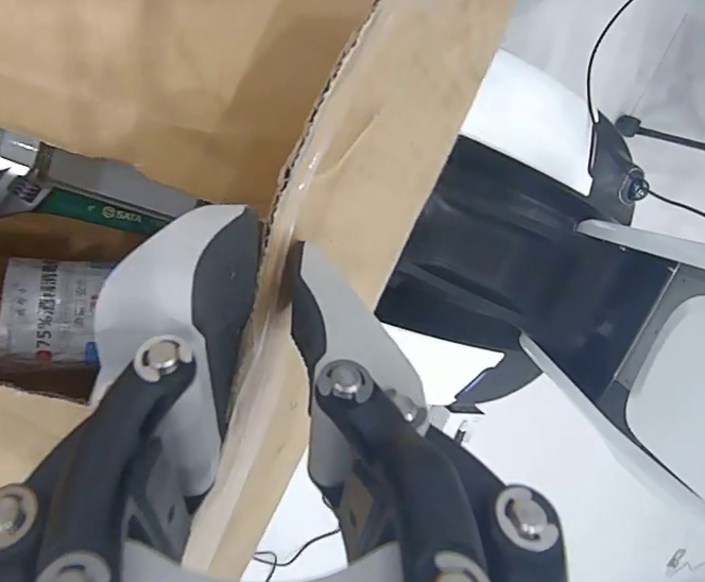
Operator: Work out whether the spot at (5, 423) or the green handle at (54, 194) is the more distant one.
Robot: green handle at (54, 194)
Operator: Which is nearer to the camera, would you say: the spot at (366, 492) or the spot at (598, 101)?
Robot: spot at (366, 492)
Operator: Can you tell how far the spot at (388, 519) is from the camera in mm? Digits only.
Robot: 77
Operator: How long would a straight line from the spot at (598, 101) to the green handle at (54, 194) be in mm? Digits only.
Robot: 1393
